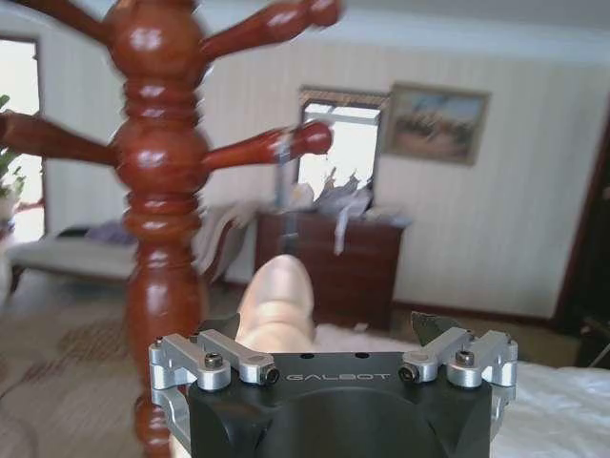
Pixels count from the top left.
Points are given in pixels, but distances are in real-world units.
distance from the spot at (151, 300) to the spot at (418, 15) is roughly 3.38 metres
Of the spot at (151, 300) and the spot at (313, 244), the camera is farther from the spot at (313, 244).
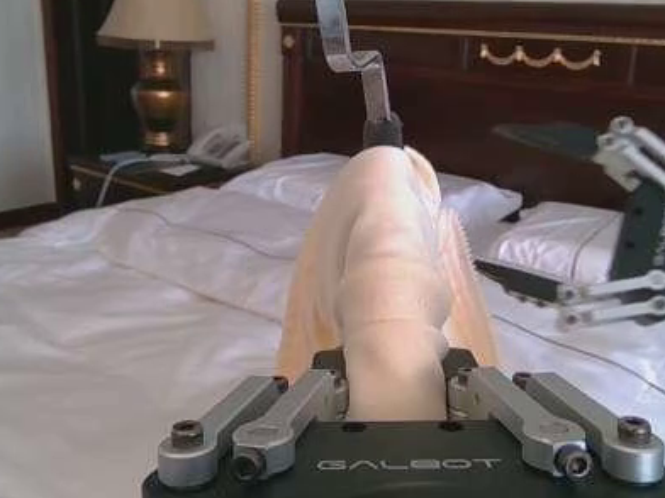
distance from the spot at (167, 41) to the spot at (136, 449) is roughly 1.91 metres
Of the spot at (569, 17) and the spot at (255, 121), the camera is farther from the spot at (255, 121).
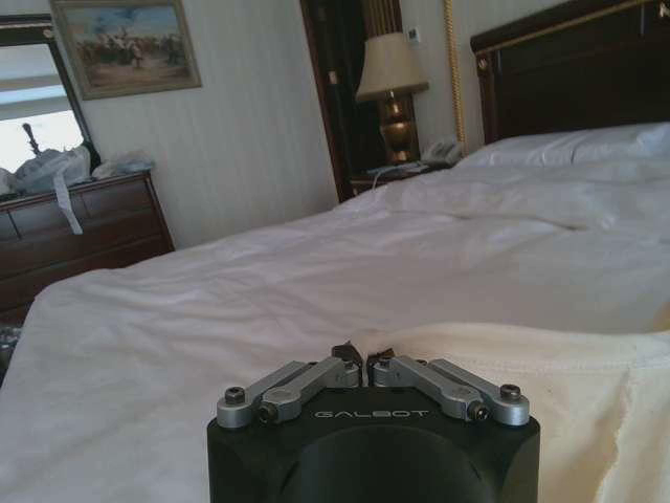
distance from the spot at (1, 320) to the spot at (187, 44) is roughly 2.20 metres
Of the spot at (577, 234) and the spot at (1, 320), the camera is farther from the spot at (1, 320).
